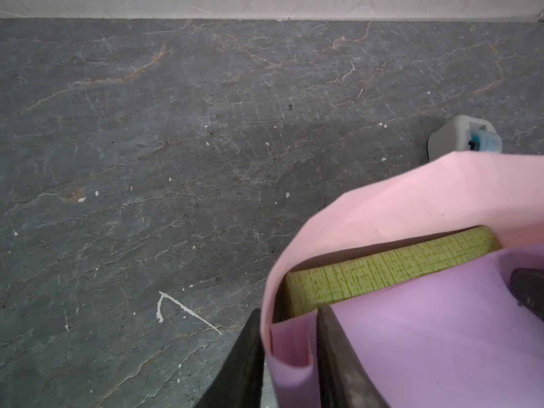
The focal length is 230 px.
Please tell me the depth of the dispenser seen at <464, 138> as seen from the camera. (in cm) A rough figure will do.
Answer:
Its depth is about 24 cm.
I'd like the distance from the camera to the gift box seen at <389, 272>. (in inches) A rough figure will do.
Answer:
The depth is 4 in.
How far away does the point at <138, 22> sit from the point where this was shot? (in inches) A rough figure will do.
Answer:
Somewhere near 14 in.
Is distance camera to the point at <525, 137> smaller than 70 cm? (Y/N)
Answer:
Y.
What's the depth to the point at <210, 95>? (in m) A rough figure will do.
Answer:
Depth: 0.31 m.
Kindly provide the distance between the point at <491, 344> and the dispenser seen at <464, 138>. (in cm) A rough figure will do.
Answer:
That's roughly 23 cm.
